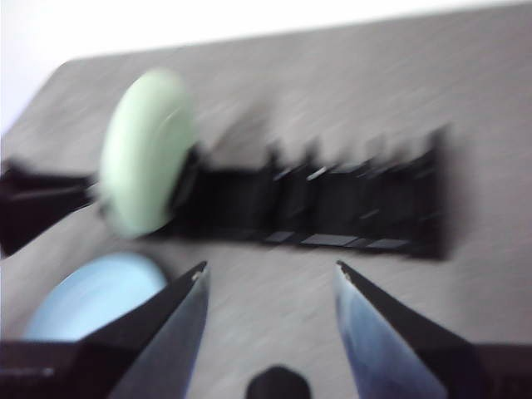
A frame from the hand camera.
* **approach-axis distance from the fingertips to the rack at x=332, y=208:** 296 mm.
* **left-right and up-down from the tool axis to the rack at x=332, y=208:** 73 mm right, 100 mm down.
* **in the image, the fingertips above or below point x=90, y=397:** Above.
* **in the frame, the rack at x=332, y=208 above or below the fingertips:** Above.
